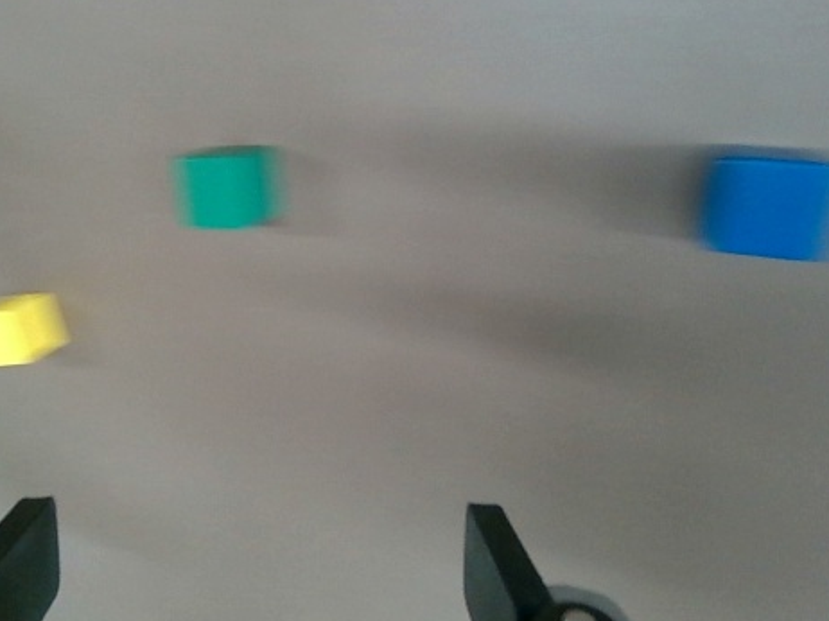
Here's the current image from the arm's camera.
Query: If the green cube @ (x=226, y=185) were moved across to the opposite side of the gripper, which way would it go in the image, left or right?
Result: right
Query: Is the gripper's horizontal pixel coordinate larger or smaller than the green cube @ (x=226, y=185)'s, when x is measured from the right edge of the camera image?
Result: smaller
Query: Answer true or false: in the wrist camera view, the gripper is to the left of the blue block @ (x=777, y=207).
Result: true
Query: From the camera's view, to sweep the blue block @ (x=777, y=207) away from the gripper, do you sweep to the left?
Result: no
